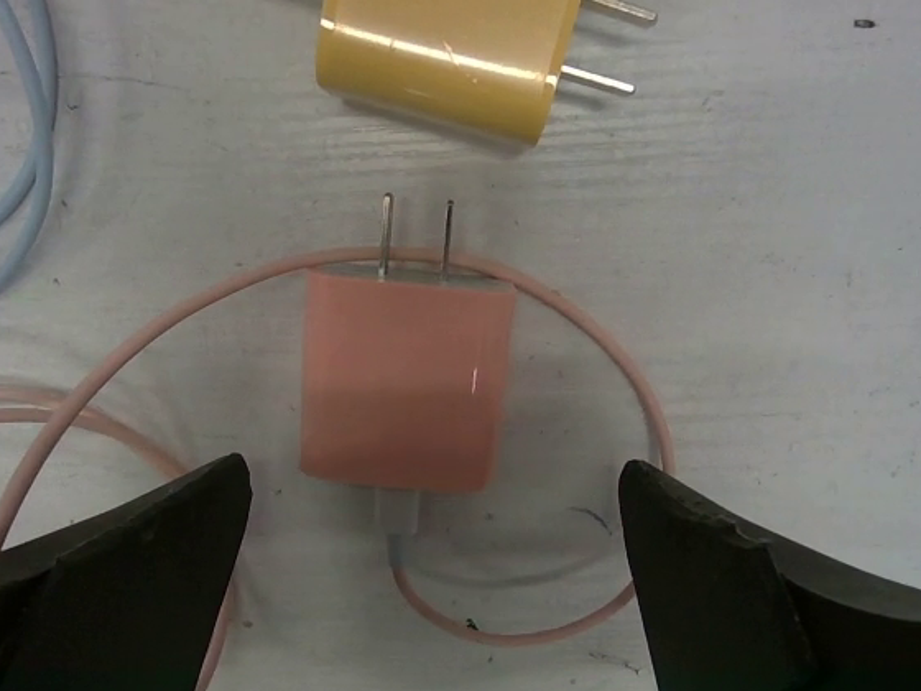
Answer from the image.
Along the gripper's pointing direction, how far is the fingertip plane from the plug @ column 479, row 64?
3.2 centimeters
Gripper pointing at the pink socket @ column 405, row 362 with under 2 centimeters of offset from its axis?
No
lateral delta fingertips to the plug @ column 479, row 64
Right by 0.9 centimeters
